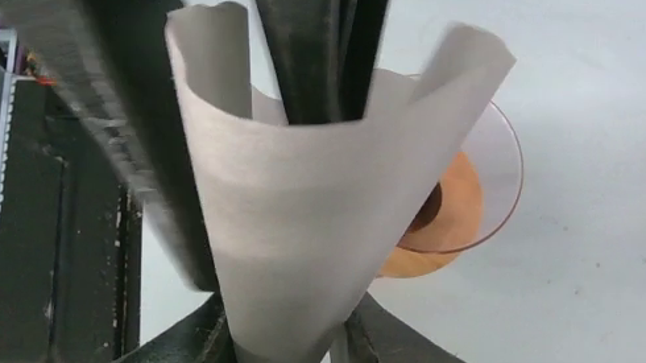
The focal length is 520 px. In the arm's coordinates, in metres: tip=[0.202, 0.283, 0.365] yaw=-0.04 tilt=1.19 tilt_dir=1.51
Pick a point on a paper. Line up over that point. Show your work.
Paper: at (307, 205)
Where the gripper would land: (290, 276)
Gap right in the image ≈ -0.001 m
Gap up in the image ≈ -0.006 m, ignoring height (the point only appears above the landing spot because of the viewpoint)
Image right, in the arm's axes = (cos(yaw), sin(yaw)) = (cos(-0.04), sin(-0.04)) = (0.999, -0.040)
Image up, in the arm's axes = (-sin(yaw), cos(yaw)) = (0.040, 0.999)
Move = gap right × image right + gap up × image up = -0.001 × (0.999, -0.040) + (-0.006) × (0.040, 0.999) = (-0.001, -0.006) m
Target = tip + move = (0.202, 0.283) + (-0.001, -0.006) = (0.201, 0.277) m
Length of the move = √((-0.001)² + (-0.006)²) = 0.006 m
Lined up to begin with (within 0.02 m)? 0.006 < 0.02, so yes
